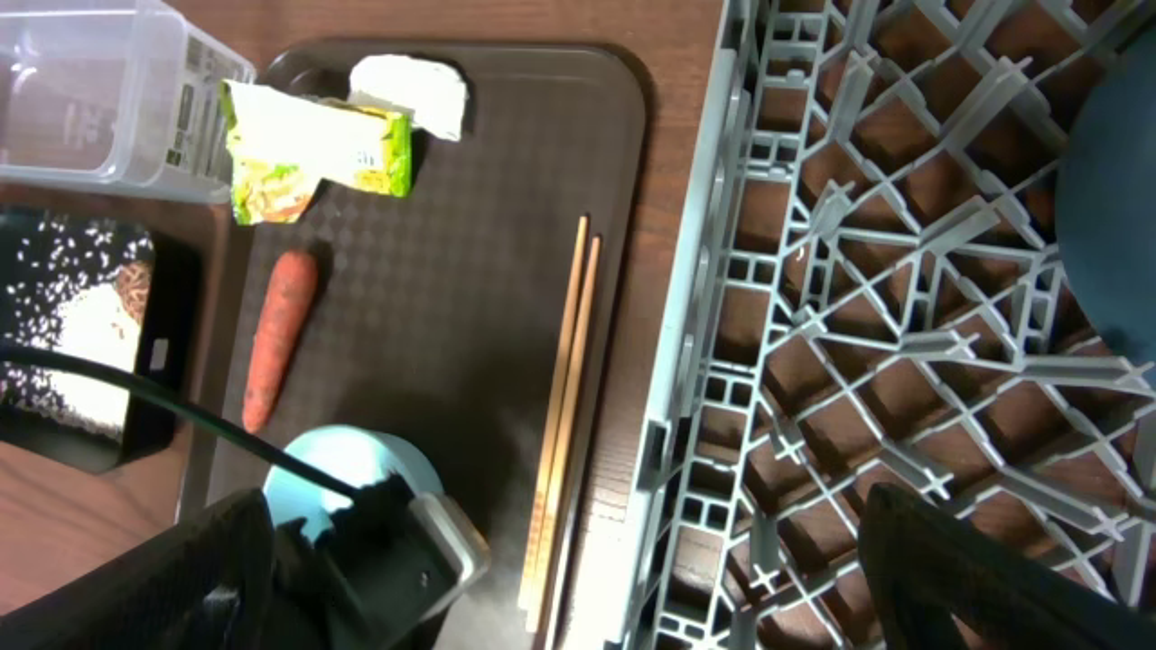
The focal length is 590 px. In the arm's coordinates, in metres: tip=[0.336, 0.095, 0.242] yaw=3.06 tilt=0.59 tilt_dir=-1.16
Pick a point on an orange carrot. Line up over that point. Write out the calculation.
Orange carrot: at (291, 291)
Where the gripper would land: (706, 423)
Offset right in the picture ≈ -0.270 m
Offset up in the picture ≈ 0.080 m
Picture right, in the arm's axes = (cos(yaw), sin(yaw)) = (cos(3.06), sin(3.06)) = (-0.997, 0.082)
Picture up, in the arm's axes = (-sin(yaw), cos(yaw)) = (-0.082, -0.997)
Move = offset right · picture right + offset up · picture up = -0.270 · (-0.997, 0.082) + 0.080 · (-0.082, -0.997) = (0.263, -0.102) m
New position = tip + move = (0.336, 0.095) + (0.263, -0.102) = (0.599, -0.007) m
Length of the move = √(0.263² + (-0.102)²) = 0.282 m
Lined up before the move (within 0.02 m)? 0.282 ≥ 0.02, so no
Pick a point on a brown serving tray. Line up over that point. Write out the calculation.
Brown serving tray: at (423, 362)
Where the gripper would land: (706, 423)
Offset right in the picture ≈ -0.183 m
Offset up in the picture ≈ 0.033 m
Picture right, in the arm's axes = (cos(yaw), sin(yaw)) = (cos(3.06), sin(3.06)) = (-0.997, 0.082)
Picture up, in the arm's axes = (-sin(yaw), cos(yaw)) = (-0.082, -0.997)
Move = offset right · picture right + offset up · picture up = -0.183 · (-0.997, 0.082) + 0.033 · (-0.082, -0.997) = (0.180, -0.048) m
New position = tip + move = (0.336, 0.095) + (0.180, -0.048) = (0.516, 0.047) m
Length of the move = √(0.180² + (-0.048)²) = 0.186 m
Lined up before the move (within 0.02 m)? 0.186 ≥ 0.02, so no
